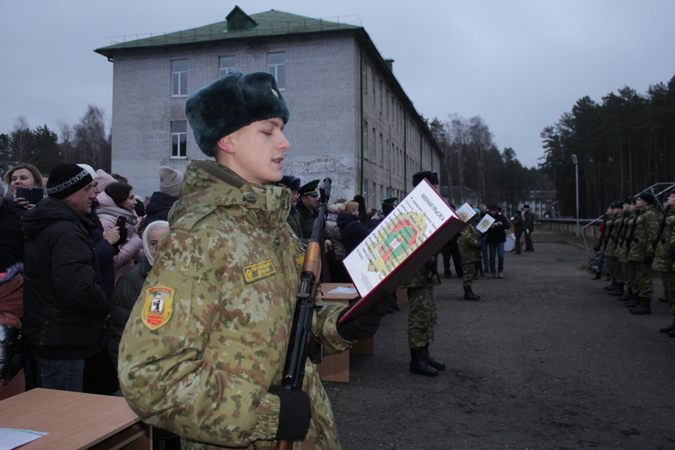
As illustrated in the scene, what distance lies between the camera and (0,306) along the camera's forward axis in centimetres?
341

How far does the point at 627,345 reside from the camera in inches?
279

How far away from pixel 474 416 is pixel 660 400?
79.8 inches

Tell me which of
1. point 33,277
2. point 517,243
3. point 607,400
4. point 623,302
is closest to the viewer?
point 33,277

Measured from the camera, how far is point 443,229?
1.67 m

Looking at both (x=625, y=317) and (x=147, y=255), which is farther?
(x=625, y=317)

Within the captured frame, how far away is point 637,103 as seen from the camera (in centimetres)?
4106

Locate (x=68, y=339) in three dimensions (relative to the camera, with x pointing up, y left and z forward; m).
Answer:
(-0.78, 1.82, 3.31)

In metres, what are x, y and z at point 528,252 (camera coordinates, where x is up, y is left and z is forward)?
(-1.35, -9.58, 24.38)

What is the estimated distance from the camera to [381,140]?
1278 inches

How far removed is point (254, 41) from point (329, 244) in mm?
20305

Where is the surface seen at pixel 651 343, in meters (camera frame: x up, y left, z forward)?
(-1.75, -4.63, 7.18)

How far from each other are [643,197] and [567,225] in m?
33.2

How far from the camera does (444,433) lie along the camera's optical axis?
14.2ft

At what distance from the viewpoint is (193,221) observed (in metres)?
1.37

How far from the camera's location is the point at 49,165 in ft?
25.5

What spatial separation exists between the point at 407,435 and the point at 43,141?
7116 millimetres

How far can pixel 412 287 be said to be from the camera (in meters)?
5.91

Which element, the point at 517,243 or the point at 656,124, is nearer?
the point at 517,243

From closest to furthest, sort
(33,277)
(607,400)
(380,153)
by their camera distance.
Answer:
(33,277), (607,400), (380,153)

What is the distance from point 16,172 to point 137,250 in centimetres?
134

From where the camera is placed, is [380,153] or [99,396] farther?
[380,153]

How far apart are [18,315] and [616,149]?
50787mm
